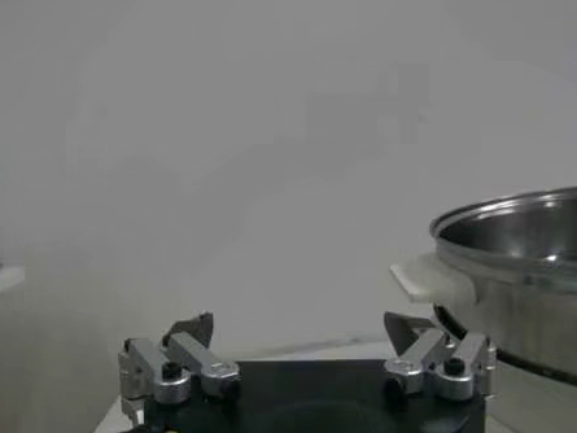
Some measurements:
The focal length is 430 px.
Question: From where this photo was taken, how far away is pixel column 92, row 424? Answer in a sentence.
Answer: The camera is 68.8 centimetres from pixel column 92, row 424.

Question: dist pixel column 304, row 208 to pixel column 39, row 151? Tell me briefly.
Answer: About 40.4 centimetres apart.

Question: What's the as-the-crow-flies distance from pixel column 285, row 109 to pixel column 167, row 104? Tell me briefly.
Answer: About 17.1 centimetres, straight-line.

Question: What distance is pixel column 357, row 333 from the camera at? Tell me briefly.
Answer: Approximately 67.0 centimetres.

